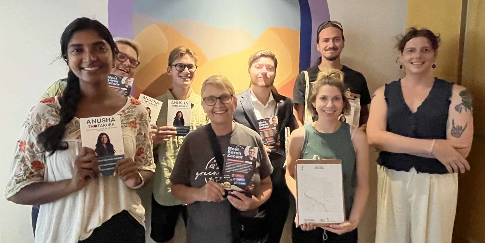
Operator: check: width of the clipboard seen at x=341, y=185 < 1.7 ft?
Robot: yes
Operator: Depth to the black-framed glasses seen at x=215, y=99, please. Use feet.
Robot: 5.5 ft
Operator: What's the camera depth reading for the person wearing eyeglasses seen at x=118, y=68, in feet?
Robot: 6.5 ft
